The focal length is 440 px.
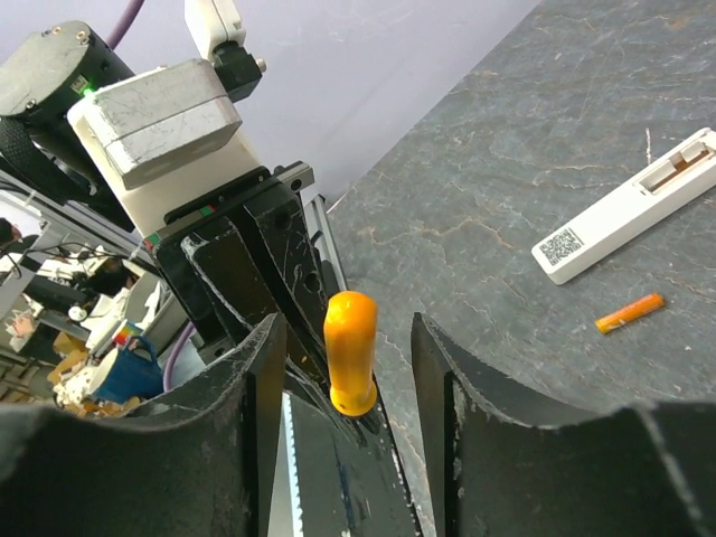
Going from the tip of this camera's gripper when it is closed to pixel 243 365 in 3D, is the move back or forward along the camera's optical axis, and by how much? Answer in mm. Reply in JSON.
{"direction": "back", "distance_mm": 45}

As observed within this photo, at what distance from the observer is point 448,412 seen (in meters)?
0.08

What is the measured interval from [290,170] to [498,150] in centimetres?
36.9

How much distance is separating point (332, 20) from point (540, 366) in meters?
0.57

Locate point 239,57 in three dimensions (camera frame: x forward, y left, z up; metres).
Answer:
(0.143, 0.038, 0.070)

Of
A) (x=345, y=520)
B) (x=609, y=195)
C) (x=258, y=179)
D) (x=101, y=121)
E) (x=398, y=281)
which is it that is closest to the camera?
(x=101, y=121)

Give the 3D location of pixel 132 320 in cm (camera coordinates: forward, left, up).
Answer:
(114.6, 58.9, -13.6)

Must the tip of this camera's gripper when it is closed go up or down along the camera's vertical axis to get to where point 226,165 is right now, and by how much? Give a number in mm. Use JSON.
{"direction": "up", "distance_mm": 62}

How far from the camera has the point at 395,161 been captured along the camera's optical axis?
0.66 meters

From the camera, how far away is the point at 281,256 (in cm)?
18.6

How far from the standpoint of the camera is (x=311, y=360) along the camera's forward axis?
19.8 cm

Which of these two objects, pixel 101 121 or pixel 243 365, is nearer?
pixel 243 365

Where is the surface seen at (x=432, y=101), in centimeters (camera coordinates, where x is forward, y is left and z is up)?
(73.9, -13.0, 28.5)

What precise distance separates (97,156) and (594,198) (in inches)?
14.42

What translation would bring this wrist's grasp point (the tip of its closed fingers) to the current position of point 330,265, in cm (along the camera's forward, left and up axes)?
(47.1, 3.4, 2.3)

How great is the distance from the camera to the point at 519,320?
0.36m

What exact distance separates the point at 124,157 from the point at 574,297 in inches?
12.54

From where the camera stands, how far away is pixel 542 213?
404 millimetres

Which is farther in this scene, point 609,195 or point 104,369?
point 104,369

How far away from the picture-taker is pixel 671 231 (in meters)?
0.31

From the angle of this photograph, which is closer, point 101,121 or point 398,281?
point 101,121

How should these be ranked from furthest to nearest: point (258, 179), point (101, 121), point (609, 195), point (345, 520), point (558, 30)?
point (558, 30)
point (345, 520)
point (609, 195)
point (258, 179)
point (101, 121)

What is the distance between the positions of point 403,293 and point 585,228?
0.20m

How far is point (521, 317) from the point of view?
0.36 metres

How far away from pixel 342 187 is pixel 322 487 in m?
0.53

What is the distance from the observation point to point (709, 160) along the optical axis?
0.29 meters

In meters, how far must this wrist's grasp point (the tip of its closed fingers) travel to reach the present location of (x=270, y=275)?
0.06
